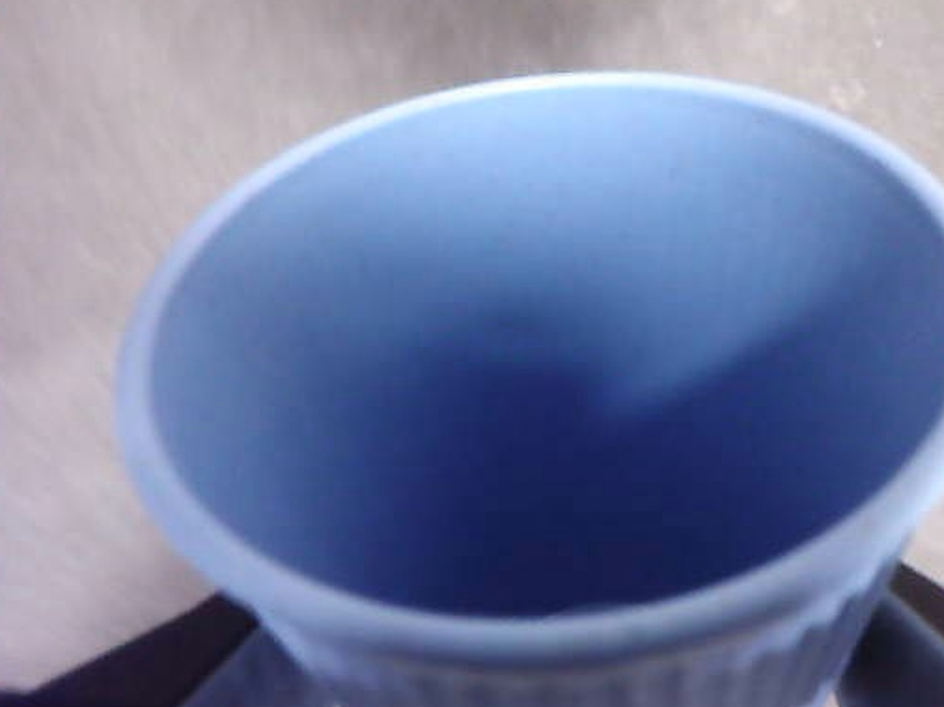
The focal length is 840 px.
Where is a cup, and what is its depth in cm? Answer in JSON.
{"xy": [562, 396], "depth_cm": 12.9}
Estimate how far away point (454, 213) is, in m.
0.108
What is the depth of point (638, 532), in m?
0.143
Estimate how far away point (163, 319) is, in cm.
7.7
